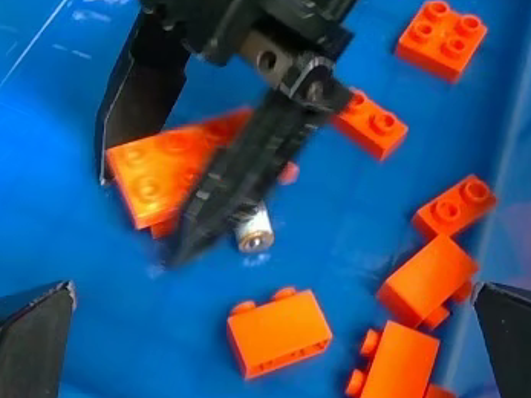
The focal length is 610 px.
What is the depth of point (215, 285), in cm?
20.6
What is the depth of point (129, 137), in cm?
21.4
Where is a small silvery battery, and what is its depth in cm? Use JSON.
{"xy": [254, 228], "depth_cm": 20.4}
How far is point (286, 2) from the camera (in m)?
0.15
